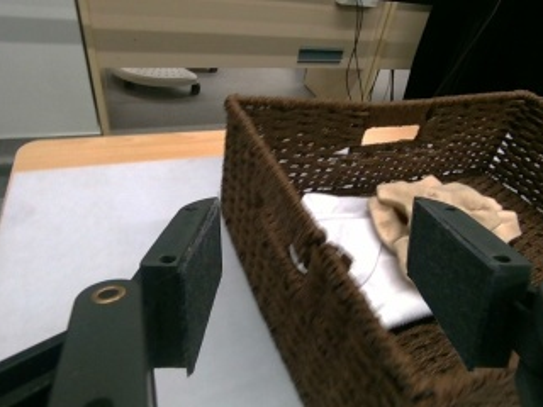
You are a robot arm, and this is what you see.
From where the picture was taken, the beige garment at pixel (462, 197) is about 376mm away.
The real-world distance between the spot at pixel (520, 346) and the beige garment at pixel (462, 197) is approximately 344mm.
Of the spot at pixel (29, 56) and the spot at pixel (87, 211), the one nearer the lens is the spot at pixel (87, 211).
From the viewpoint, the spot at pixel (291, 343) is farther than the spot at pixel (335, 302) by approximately 65mm.
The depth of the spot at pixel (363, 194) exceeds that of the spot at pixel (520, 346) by 359mm.
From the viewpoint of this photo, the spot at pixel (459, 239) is 79mm away.
